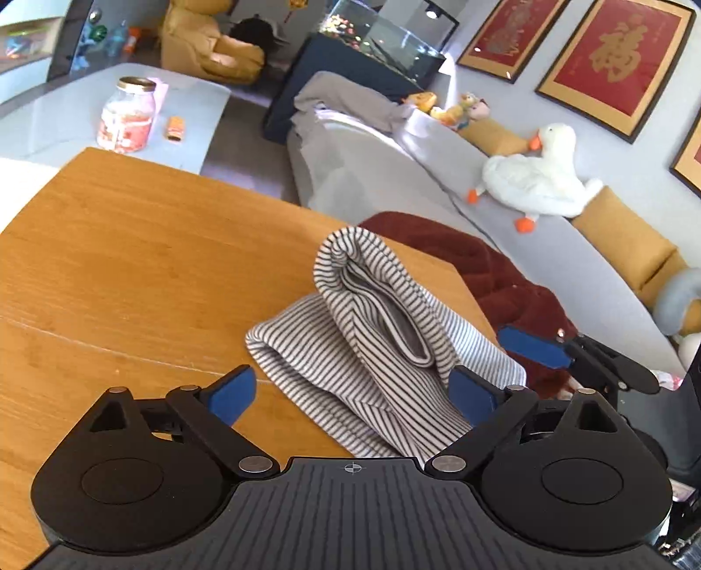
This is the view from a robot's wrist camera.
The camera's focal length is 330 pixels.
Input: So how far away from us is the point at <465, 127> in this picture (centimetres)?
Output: That's 161.6 centimetres.
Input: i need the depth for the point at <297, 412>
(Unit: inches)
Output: It's about 8.0 inches away.
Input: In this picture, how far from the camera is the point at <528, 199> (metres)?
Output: Approximately 1.062 metres.
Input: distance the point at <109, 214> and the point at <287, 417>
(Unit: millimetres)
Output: That's roughly 234 millimetres.
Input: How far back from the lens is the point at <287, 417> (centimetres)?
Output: 19.7 centimetres from the camera.
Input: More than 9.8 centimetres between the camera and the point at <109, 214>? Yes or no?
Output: Yes
